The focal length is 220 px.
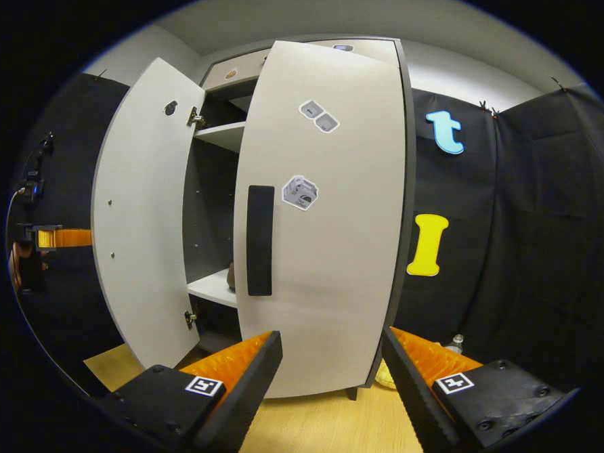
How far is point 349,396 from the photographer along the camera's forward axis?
385 millimetres

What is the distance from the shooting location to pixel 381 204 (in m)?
0.312

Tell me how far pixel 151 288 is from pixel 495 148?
1.500 metres

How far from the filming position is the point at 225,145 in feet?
1.973

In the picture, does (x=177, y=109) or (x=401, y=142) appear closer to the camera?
(x=401, y=142)

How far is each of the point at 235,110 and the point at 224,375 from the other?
815mm

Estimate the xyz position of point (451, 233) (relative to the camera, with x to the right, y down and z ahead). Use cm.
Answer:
(68.1, 2.6, 81.8)

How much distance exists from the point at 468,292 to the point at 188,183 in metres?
1.291

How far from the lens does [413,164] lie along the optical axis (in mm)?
311

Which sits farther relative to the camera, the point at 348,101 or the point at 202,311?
the point at 202,311

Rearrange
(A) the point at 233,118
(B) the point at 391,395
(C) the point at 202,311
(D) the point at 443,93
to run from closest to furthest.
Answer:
(B) the point at 391,395
(C) the point at 202,311
(A) the point at 233,118
(D) the point at 443,93

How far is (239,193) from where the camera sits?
28.8 centimetres

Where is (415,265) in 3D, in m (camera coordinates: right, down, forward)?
(0.516, 0.201, 0.873)

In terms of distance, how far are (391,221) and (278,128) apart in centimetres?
23.8

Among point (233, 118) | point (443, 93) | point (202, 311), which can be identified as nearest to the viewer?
point (202, 311)

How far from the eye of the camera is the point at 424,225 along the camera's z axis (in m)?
0.848

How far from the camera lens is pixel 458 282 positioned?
822 millimetres

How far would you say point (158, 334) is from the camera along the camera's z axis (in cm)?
37.3

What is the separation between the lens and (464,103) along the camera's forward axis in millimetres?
729

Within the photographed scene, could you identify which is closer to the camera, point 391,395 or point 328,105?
point 328,105

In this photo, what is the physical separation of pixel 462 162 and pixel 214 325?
4.191 ft

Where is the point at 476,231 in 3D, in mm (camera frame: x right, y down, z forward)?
(820, 16, 776)

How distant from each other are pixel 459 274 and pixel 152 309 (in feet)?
3.955
